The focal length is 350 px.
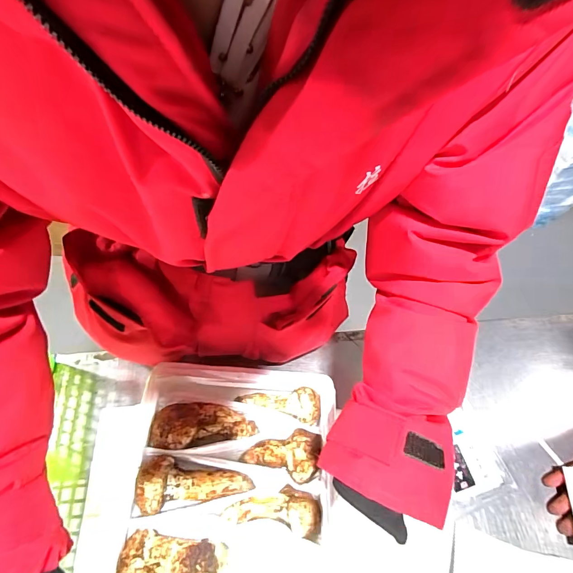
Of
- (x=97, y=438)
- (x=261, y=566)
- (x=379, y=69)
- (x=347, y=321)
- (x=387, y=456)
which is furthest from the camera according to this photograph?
(x=347, y=321)

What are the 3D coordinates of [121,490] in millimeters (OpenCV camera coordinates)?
(-220, 271, 468)

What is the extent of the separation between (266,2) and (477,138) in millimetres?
151

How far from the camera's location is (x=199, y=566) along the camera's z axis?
0.343 metres

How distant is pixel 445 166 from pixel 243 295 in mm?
246

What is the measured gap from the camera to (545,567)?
1.469 feet

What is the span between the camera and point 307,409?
0.415 meters

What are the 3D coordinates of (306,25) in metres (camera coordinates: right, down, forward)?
(0.007, -0.096, 0.129)

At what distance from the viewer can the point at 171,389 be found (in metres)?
0.424

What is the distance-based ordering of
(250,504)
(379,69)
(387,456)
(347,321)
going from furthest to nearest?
1. (347,321)
2. (250,504)
3. (387,456)
4. (379,69)

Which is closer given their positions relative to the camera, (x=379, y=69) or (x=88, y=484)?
(x=379, y=69)

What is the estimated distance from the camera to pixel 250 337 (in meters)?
0.442

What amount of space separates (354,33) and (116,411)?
1.817 ft

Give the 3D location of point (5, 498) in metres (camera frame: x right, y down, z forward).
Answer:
(-0.213, 0.161, 0.267)

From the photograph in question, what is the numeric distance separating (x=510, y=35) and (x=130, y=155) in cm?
15.7

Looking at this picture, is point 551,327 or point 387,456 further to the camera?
point 551,327

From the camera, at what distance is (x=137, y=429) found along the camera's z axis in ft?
1.662

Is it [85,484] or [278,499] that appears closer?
[278,499]

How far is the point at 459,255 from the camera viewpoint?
0.912 feet

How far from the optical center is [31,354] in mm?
323

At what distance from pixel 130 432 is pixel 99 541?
0.126 m

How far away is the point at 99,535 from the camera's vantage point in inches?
17.10

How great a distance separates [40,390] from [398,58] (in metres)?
0.374
